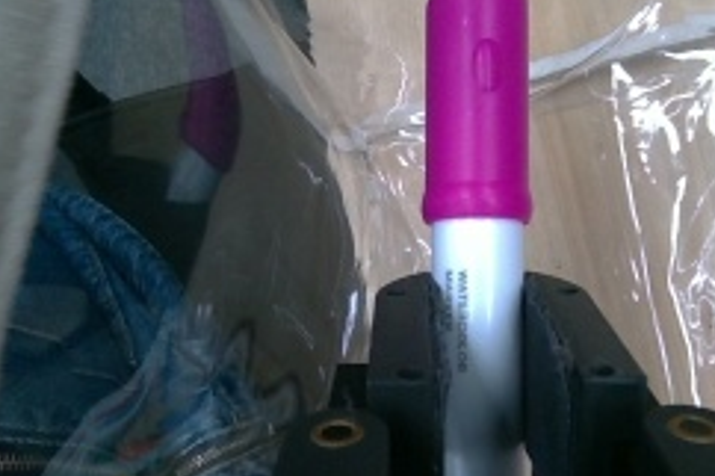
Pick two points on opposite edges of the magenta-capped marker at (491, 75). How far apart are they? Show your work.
Real size: about 1.8 cm
Opposite edges: (426, 75), (527, 75)
Apparent size = 527 - 426 = 101 px
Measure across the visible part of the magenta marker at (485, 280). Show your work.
Real size: about 1.4 cm
Opposite edges: (438, 280), (521, 280)
Apparent size = 521 - 438 = 83 px
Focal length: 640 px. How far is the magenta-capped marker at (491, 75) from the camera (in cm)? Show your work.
Depth = focal length * real size / apparent size = 640 * 1.8 / 101 = 11.4 cm
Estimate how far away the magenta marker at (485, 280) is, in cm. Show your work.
Depth = focal length * real size / apparent size = 640 * 1.4 / 83 = 10.8 cm
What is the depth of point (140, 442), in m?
0.27
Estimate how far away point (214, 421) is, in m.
0.29
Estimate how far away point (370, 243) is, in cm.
26.2
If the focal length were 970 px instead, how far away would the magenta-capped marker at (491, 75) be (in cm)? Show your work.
Depth = focal length * real size / apparent size = 970 * 1.8 / 101 = 17.3 cm
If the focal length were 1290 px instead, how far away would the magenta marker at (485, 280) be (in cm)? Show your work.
Depth = focal length * real size / apparent size = 1290 * 1.4 / 83 = 21.8 cm
